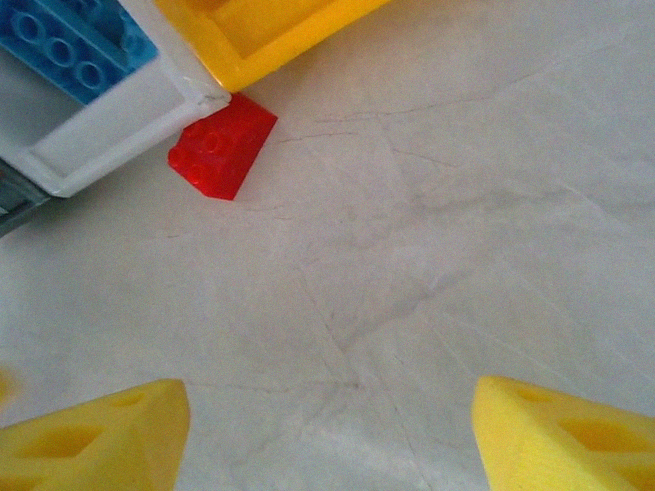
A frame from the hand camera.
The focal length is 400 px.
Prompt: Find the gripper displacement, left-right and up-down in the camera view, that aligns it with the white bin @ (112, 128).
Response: 101 millimetres left, 39 millimetres up

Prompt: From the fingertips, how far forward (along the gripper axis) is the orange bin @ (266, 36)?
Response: 109 millimetres

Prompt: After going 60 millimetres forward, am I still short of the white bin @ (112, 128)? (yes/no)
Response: yes

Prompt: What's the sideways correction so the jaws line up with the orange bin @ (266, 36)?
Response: 24 millimetres left

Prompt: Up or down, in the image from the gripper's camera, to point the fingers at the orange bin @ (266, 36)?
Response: up

